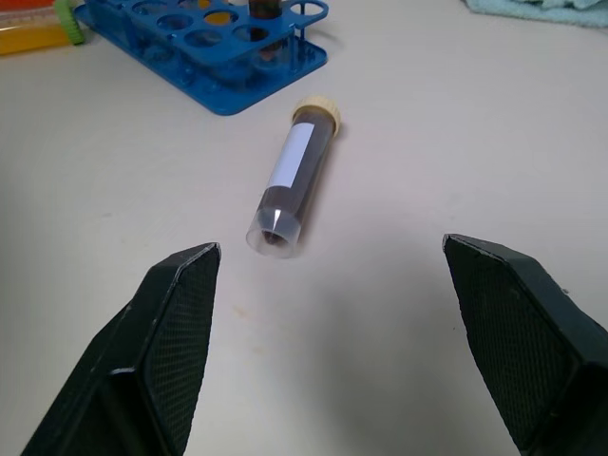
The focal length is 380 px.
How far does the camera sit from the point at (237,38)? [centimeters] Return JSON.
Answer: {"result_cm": 30.1}
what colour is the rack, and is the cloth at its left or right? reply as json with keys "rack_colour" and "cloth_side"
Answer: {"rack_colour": "blue", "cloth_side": "right"}
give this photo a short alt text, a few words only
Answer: robot gripper facing a capped tube
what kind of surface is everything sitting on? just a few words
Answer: a plain, off-white tabletop
